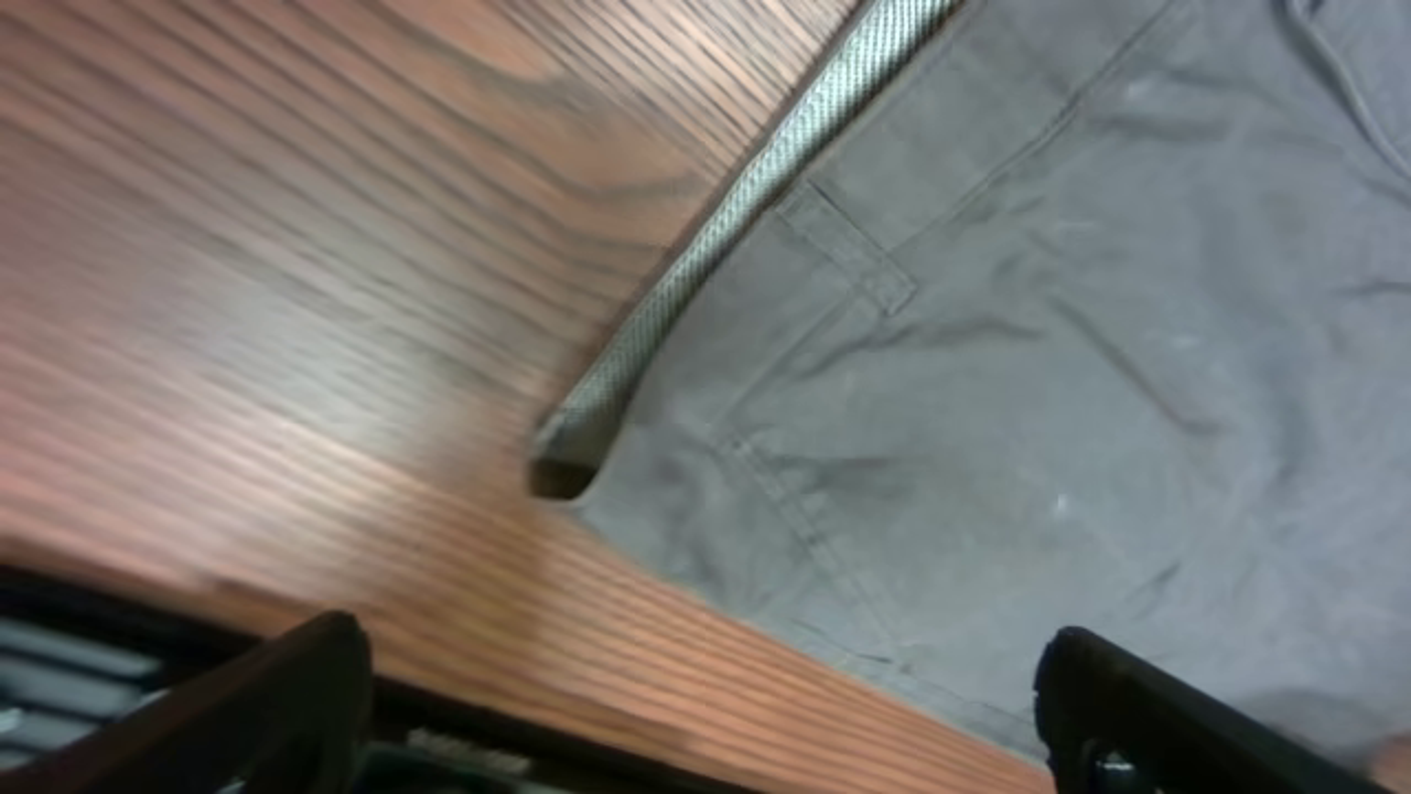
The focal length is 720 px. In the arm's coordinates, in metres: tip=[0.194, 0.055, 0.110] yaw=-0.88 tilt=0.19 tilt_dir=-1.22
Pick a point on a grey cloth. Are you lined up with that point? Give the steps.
Grey cloth: at (1021, 409)
Where the gripper would land: (626, 303)
Offset right in the picture ≈ 0.133 m
Offset up in the picture ≈ -0.048 m
Picture right, in the arm's axes = (cos(yaw), sin(yaw)) = (cos(-0.88), sin(-0.88)) = (0.637, -0.771)
Picture up, in the arm's axes = (-sin(yaw), cos(yaw)) = (0.771, 0.637)
Move = offset right × picture right + offset up × picture up = 0.133 × (0.637, -0.771) + (-0.048) × (0.771, 0.637) = (0.048, -0.133) m
Target = tip + move = (0.194, 0.055) + (0.048, -0.133) = (0.242, -0.078) m
Length of the move = √(0.048² + (-0.133)²) = 0.141 m
Lined up (within 0.02 m)? 0.141 ≥ 0.02, so no
